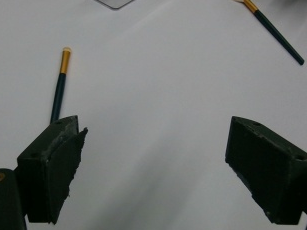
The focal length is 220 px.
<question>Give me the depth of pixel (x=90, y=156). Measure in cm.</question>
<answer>17.7 cm</answer>
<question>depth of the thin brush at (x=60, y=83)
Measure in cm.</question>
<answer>20.8 cm</answer>
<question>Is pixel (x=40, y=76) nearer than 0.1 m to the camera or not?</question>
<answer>nope</answer>
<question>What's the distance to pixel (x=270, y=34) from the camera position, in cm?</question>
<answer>31.0 cm</answer>
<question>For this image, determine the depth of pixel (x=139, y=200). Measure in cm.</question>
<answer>16.4 cm</answer>
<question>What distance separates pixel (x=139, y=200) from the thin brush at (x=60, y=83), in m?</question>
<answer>0.134 m</answer>
